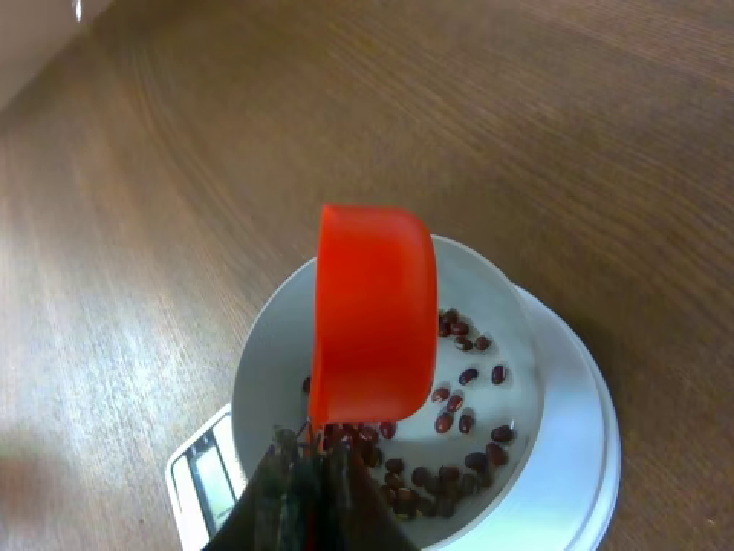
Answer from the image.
**The spot at (263, 381) is how far from the camera?
[A] 21 cm
[B] 46 cm**
[A]

**Using depth, how far is the spot at (201, 340) from the spot at (87, 150)?
[A] 18 cm
[B] 35 cm**
[B]

**Farther one, the spot at (566, 447) or the spot at (100, 104)?
[A] the spot at (566, 447)
[B] the spot at (100, 104)**
[B]

**Tell me the distance from the viewpoint to the spot at (514, 136).
[A] 66 cm
[B] 15 cm
[C] 31 cm**
[C]

